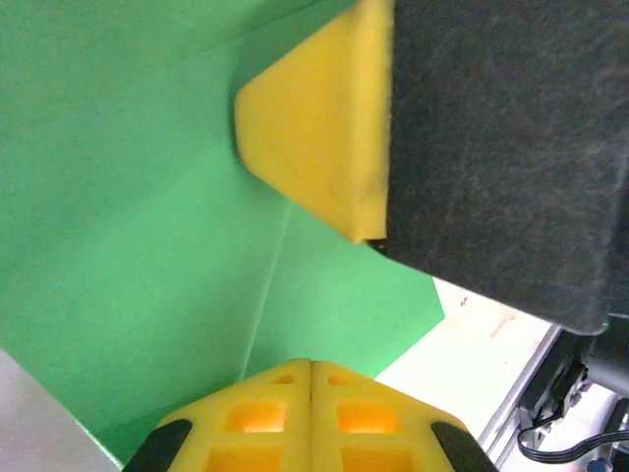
The spot at (x=494, y=364) is at a depth of 0.216 m.
The spot at (x=406, y=337) is at a depth of 0.117 m.
The spot at (x=351, y=131) is at a depth of 0.052 m.
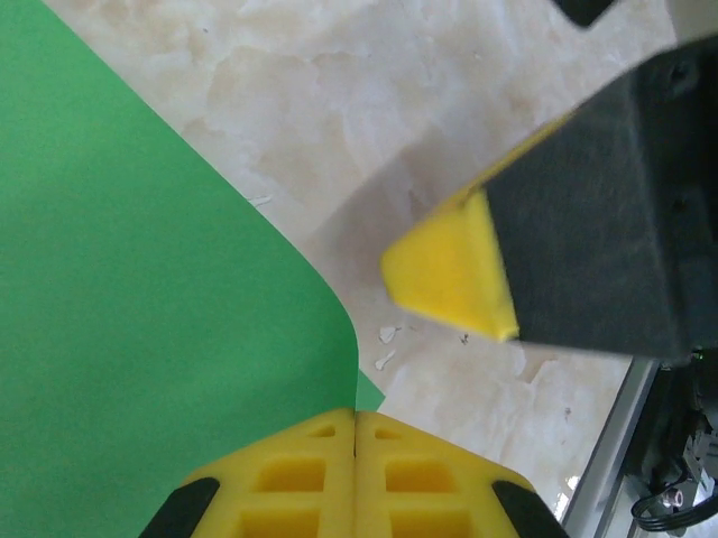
The spot at (x=522, y=70) is at a depth of 0.245 m.
The spot at (x=687, y=204) is at a depth of 0.091 m.
The spot at (x=42, y=408) is at a depth of 0.109 m.
